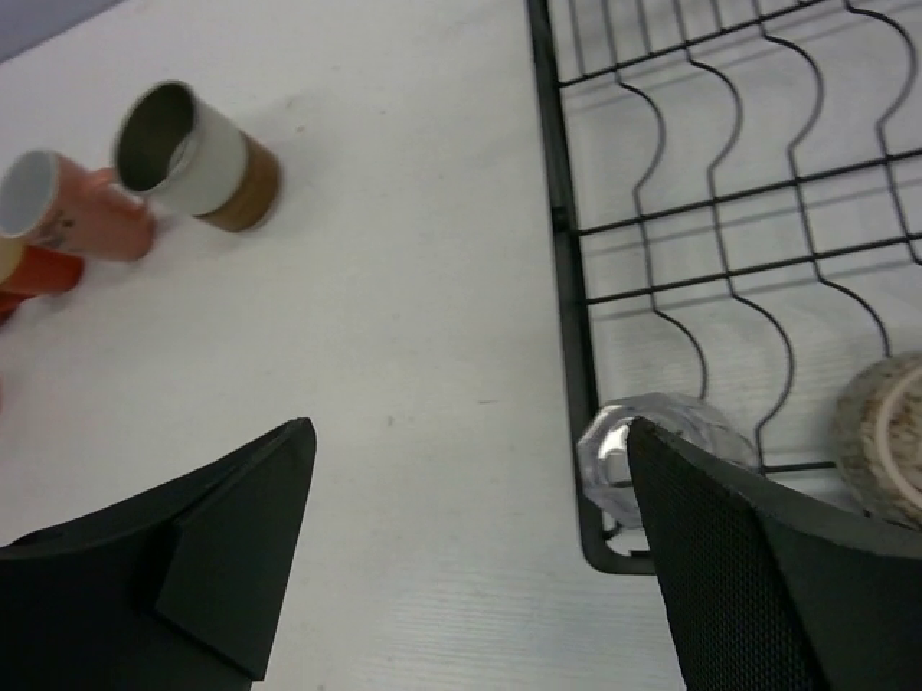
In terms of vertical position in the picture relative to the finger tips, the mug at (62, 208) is further up.
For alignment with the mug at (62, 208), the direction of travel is left.
